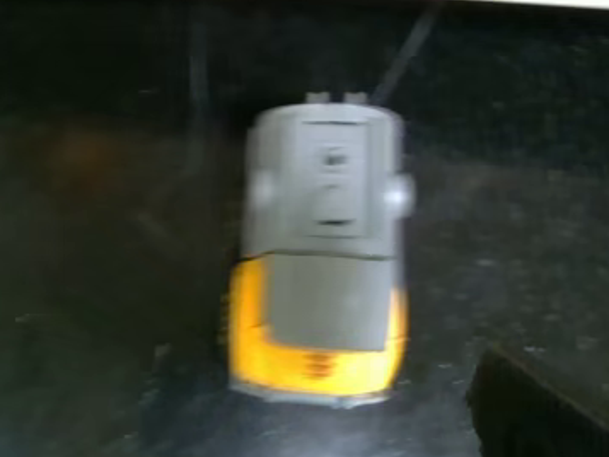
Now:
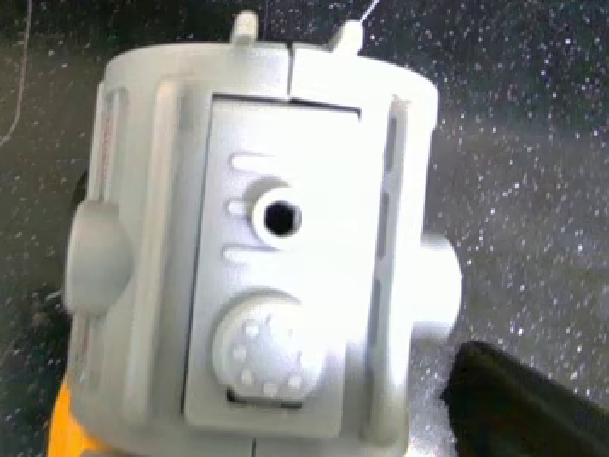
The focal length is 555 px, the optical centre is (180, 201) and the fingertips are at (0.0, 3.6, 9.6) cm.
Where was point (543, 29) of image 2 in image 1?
[479, 100]
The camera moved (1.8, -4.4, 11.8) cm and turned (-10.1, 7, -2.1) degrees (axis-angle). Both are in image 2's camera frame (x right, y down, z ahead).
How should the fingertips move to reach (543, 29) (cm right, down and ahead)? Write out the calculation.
In image 1: (479, 100)
Lens distortion: small
With the camera's turn undone = (479, 100) rotated by (10.1, -7, 2.1) degrees = (413, 13)
Disparity in x = 413 - 543 = -130 px
Pixels from centre = 413 - 180 = 233 px
Depth = (focal length · move right - pixels from centre · move ahead) / disparity = (555 · 1.8 - 233 · 11.8) / (-130) = (999 - 2749.4) / (-130) = -1750.4 / (-130) = 13.5 cm
Right of the camera = (x - centre x) · depth / focal length = (543 - 180) · 13.5 / 555 = 8.8 cm
Down from the camera = (y - centre y) · depth / focal length = (29 - 201) · 13.5 / 555 = -4.2 cm
From the fingertips = (right, down, depth) - fingertips = (8.8, -4.2, 13.5) - (0.0, 3.6, 9.6) = (8.8, -7.8, 3.9) cm
Between the fingers? no
